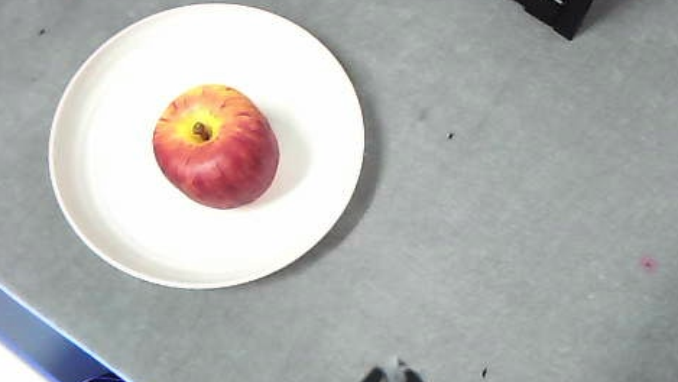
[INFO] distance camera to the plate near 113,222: 41.7 centimetres.
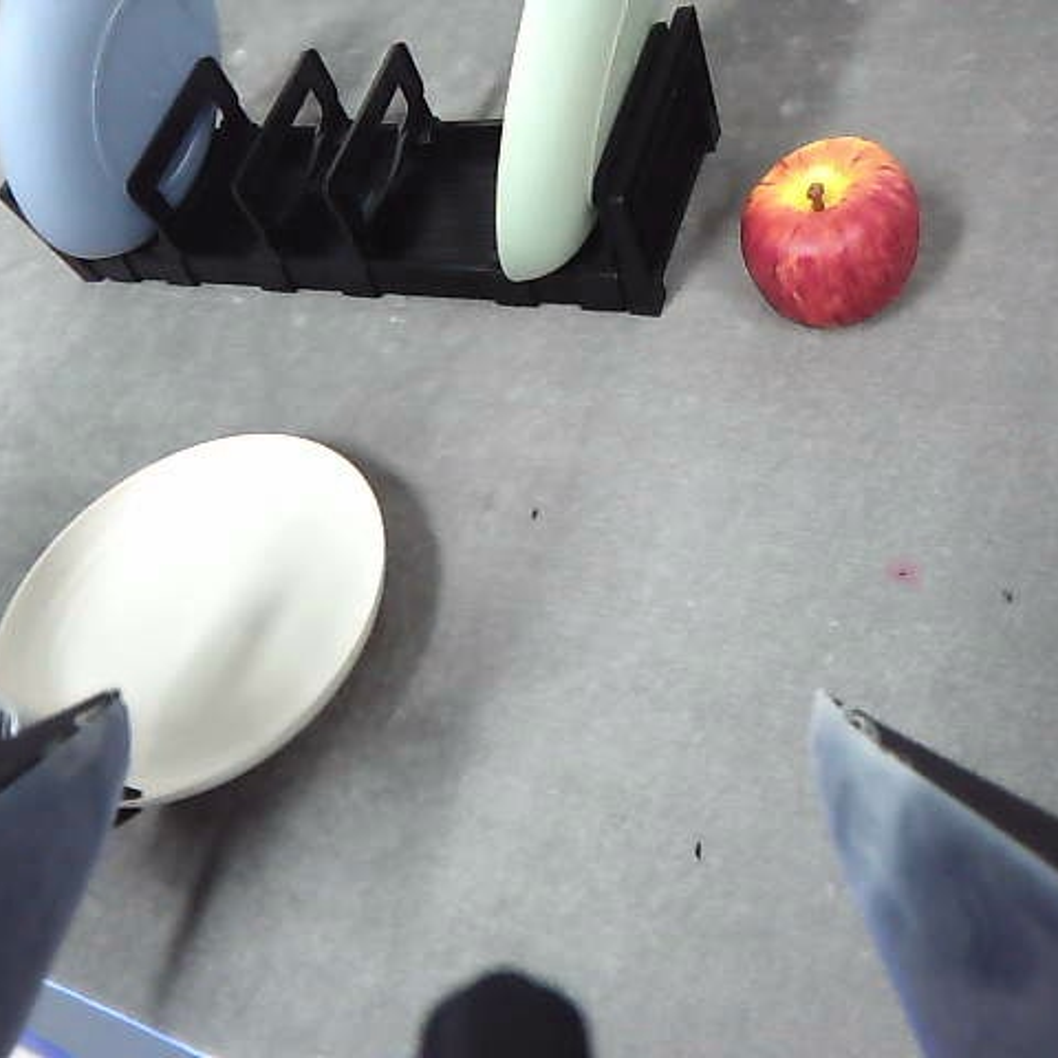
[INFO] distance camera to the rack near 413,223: 56.3 centimetres.
